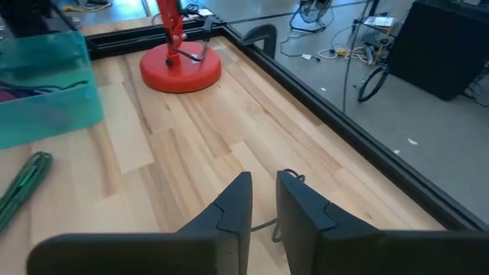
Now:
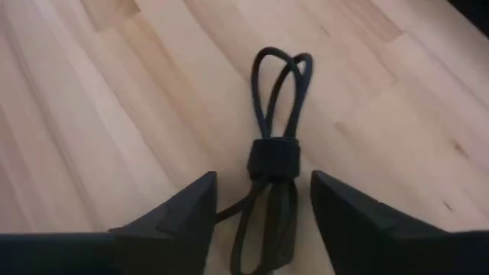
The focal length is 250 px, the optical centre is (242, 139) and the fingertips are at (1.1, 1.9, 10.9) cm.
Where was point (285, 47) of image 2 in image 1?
[293, 169]
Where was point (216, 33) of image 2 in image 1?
[264, 162]
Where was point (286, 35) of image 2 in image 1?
[292, 164]
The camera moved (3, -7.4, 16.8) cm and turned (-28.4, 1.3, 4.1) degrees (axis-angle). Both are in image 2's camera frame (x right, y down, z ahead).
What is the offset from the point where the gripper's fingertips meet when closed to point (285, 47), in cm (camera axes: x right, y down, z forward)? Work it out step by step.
In image 1: (293, 169)
Lens distortion: small
With the camera's turn undone = (293, 169) rotated by (28.4, -1.3, -4.1) degrees = (288, 37)
Parallax in y = 37 - 47 = -10 px
Pixels from centre = 37 - 139 = -102 px
Depth = (focal length * move down - pixels from centre * move ahead) / parallax = (250 * (-7.4) - (-102) * 16.8) / (-10) = (-1850 - (-1713.6)) / (-10) = -136.4 / (-10) = 13.6 cm
Right of the camera = (x - centre x) * depth / focal length = (285 - 242) * 13.6 / 250 = 2.3 cm
Down from the camera = (y - centre y) * depth / focal length = (47 - 139) * 13.6 / 250 = -5.0 cm
Offset = (right, down, depth) - fingertips = (2.3, -5.0, 13.6) - (1.1, 1.9, 10.9) = (1.2, -6.9, 2.7) cm
Between the fingers? no
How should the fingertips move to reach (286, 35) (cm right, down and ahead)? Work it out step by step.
In image 1: (292, 164)
Lens distortion: small
With the camera's turn undone = (292, 164) rotated by (28.4, -1.3, -4.1) degrees = (287, 31)
Parallax in y = 31 - 35 = -4 px, too small to triangulate
Estimated depth ~ 13.8 cm
Right of the camera = (x - centre x) * depth / focal length = (286 - 242) * 13.8 / 250 = 2.4 cm
Down from the camera = (y - centre y) * depth / focal length = (35 - 139) * 13.8 / 250 = -5.7 cm
Offset = (right, down, depth) - fingertips = (2.4, -5.7, 13.8) - (1.1, 1.9, 10.9) = (1.3, -7.6, 2.9) cm
Between the fingers? no
